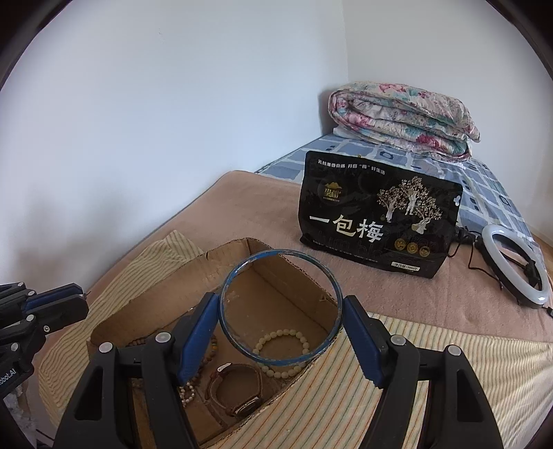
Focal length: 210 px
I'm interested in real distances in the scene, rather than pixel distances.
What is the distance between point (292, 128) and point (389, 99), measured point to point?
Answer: That's roughly 0.463 m.
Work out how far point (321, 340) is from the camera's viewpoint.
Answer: Somewhere near 0.218 m.
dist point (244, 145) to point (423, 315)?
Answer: About 0.596 m, straight-line.
